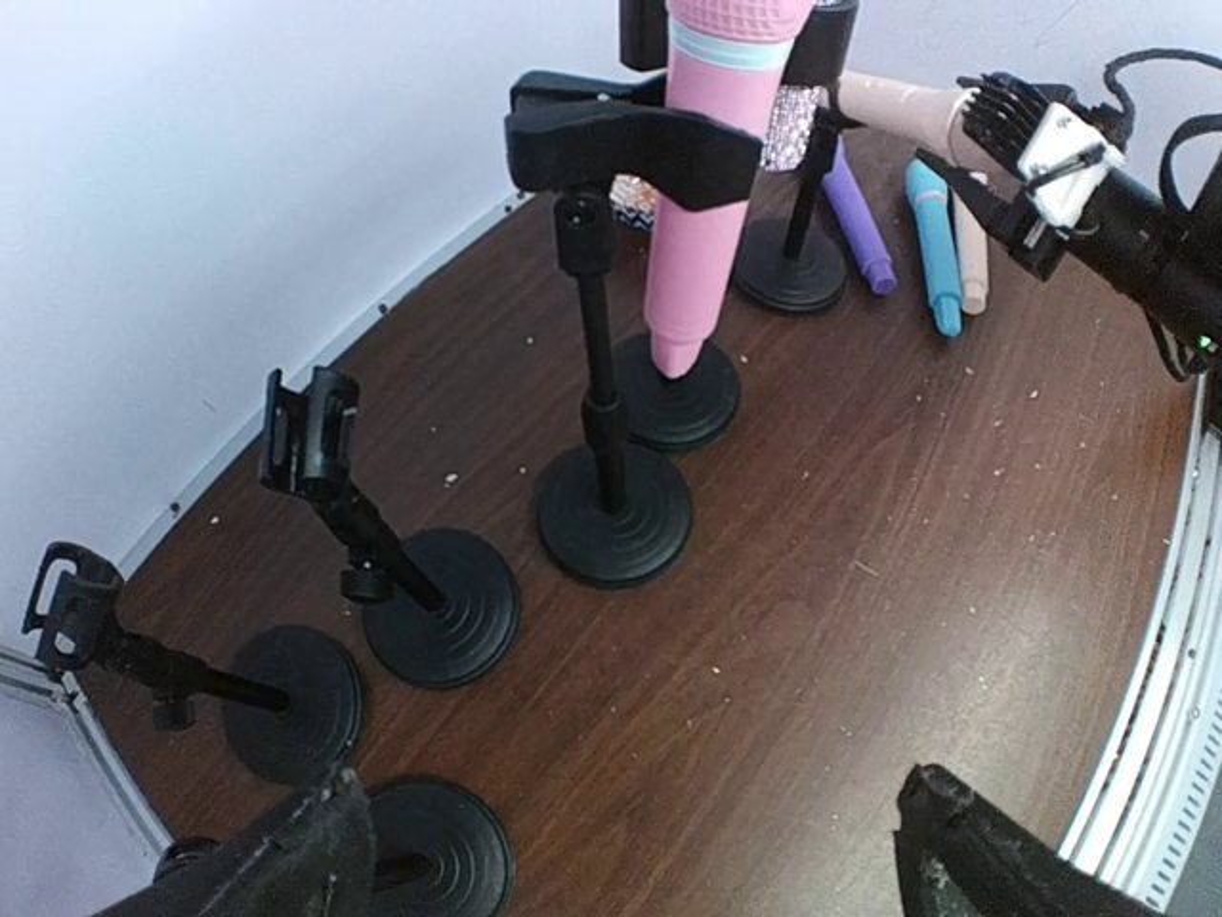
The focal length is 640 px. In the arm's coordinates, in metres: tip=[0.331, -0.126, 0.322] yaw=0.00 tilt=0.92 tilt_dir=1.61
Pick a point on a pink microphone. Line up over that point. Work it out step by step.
Pink microphone: at (732, 46)
Spot straight below the gripper: (658, 799)
Gap right in the image ≈ 0.027 m
Gap up in the image ≈ 0.172 m
Image right, in the arm's axes = (cos(yaw), sin(yaw)) = (cos(0.00), sin(0.00)) = (1.000, 0.000)
Image up, in the arm's axes = (-sin(yaw), cos(yaw)) = (0.000, 1.000)
Move = gap right · image right + gap up · image up = 0.027 · (1.000, 0.000) + 0.172 · (0.000, 1.000) = (0.027, 0.172) m
New position = tip + move = (0.331, -0.126) + (0.027, 0.172) = (0.358, 0.046) m
Distance to move = √(0.027² + 0.172²) = 0.174 m
Lined up before moving (within 0.02 m)? 0.174 ≥ 0.02, so no
